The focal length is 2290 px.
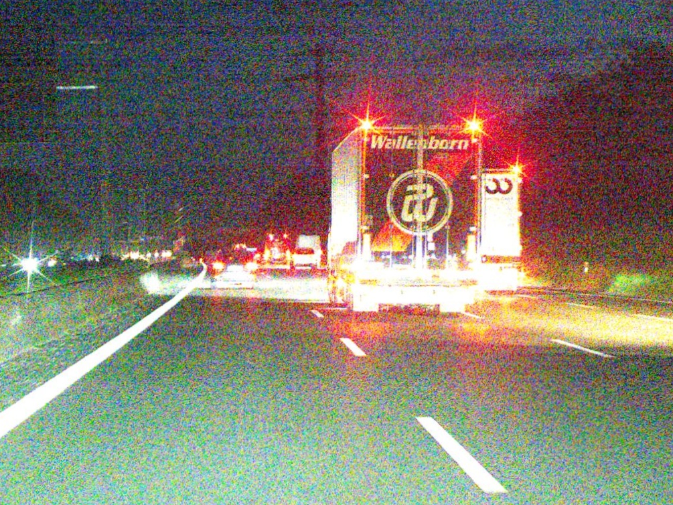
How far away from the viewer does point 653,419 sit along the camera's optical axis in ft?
68.7

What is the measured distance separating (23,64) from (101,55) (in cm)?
306

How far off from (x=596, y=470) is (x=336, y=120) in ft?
98.5

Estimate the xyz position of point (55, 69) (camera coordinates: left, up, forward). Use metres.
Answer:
(9.49, 6.12, 77.39)

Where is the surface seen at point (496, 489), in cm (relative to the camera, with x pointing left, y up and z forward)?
(-104, -153, 1491)

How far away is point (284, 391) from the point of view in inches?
970

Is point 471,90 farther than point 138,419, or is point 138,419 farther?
point 471,90

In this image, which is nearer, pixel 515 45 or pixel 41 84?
pixel 515 45

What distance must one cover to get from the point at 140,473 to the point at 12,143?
63.7 metres

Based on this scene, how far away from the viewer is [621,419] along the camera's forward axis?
2100 centimetres

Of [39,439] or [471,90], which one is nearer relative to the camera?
[39,439]

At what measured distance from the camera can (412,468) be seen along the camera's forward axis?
52.5ft

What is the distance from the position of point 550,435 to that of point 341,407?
3.44 metres

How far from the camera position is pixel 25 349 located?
3057cm

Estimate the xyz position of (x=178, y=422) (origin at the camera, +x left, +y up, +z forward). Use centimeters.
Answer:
(140, -150, 2024)

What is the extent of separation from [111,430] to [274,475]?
3.93 metres

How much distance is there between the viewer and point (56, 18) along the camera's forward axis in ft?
258

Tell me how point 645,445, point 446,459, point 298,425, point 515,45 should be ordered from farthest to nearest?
1. point 515,45
2. point 298,425
3. point 645,445
4. point 446,459

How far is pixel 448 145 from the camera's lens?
4592 centimetres

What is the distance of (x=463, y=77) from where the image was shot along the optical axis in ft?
150

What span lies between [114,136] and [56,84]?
264cm

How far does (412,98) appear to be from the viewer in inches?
1806

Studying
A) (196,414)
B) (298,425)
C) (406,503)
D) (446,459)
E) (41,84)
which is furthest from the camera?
(41,84)
